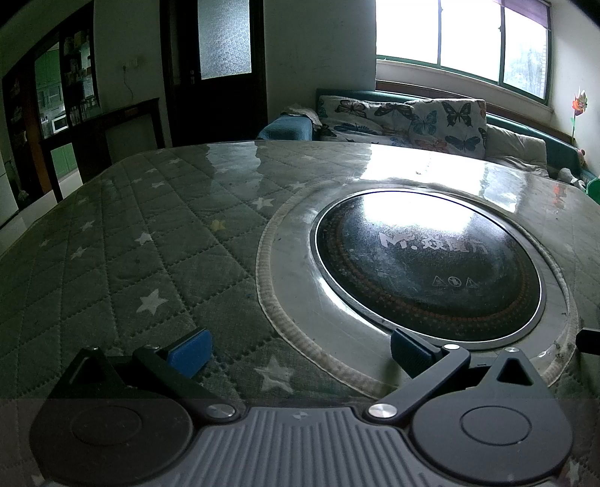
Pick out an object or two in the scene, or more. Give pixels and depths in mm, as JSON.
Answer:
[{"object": "dark door", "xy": [217, 67], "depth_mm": 1952}, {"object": "round black induction hob", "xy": [428, 262], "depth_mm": 227}]

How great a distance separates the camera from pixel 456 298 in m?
0.19

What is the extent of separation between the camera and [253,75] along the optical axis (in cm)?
177.8

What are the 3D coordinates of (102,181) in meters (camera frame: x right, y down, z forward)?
(-0.396, -0.164, 0.430)

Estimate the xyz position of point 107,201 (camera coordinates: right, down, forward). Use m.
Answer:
(-0.305, -0.098, 0.348)

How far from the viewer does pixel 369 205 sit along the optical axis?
1.004 feet

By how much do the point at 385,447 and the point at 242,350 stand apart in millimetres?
122

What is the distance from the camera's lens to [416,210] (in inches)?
11.75

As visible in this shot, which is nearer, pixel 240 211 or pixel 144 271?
pixel 144 271

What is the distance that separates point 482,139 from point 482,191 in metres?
1.64

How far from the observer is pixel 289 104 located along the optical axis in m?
1.80

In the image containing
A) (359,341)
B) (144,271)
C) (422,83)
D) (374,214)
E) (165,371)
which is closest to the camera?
(165,371)

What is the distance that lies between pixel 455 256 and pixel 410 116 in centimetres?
165.9

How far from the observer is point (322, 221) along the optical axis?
0.911ft

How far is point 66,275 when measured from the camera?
212 millimetres

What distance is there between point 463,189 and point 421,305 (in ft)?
0.85

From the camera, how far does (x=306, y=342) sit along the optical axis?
0.539 feet

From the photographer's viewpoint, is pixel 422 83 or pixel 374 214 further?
pixel 422 83
